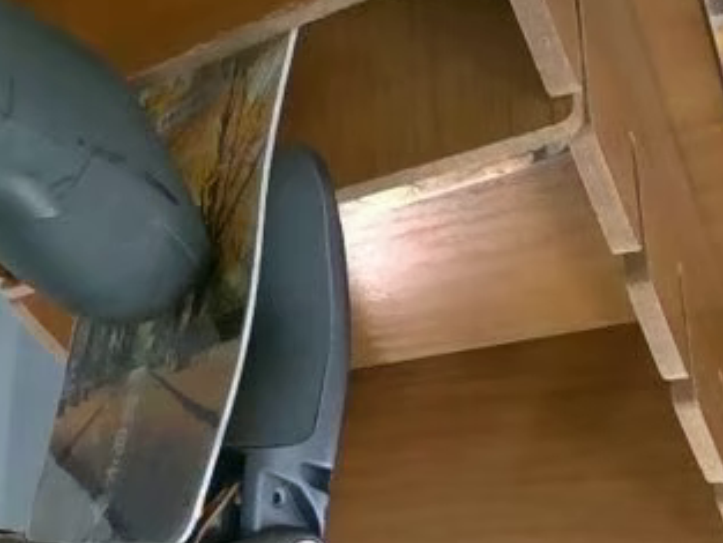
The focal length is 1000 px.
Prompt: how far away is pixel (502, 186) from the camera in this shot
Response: 19.9 cm

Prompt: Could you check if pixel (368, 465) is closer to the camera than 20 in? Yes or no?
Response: yes

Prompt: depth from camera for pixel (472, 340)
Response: 23.2 cm

